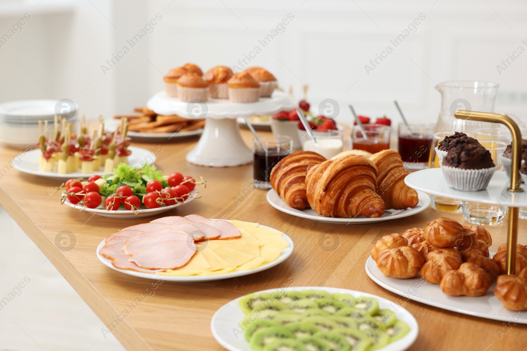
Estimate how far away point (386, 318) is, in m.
1.234
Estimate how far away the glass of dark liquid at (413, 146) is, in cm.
180.9
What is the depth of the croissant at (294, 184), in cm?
158.3
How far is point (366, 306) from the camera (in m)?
1.248
